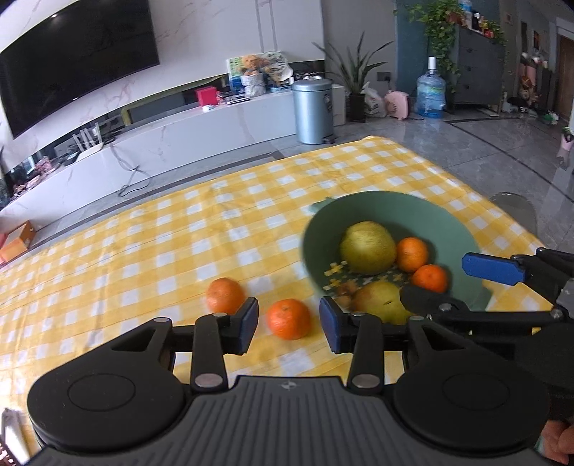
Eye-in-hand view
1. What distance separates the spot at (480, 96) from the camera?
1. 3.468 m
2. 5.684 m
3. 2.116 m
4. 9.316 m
3
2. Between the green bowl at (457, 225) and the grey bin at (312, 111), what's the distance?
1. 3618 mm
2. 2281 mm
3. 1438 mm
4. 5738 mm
3
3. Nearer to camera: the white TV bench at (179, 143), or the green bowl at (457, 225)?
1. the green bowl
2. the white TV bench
1
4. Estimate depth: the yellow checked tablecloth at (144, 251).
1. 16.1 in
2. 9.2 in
1
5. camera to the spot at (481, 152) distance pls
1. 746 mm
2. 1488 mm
2
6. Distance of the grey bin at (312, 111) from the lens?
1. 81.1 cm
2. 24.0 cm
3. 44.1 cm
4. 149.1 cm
4
